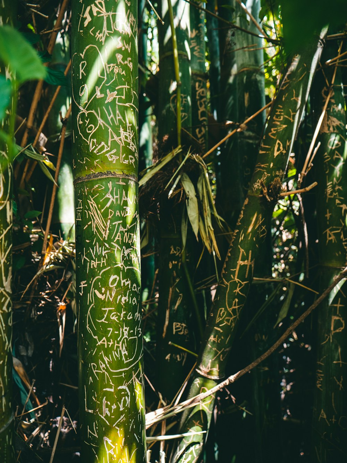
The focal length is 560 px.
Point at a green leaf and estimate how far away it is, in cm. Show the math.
Pixel: (191, 203)
Endpoints: (184, 172), (197, 239)
Size in the image = sqrt((197 - 184)^2 + (239 - 172)^2) = 68 px
Real size: about 13.0 cm
Depth = focal length * real size / size in the image = 560 * 13.0 / 68 = 107.1 cm
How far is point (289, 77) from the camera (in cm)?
103.5
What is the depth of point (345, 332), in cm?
104.9
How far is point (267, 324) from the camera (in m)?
1.216
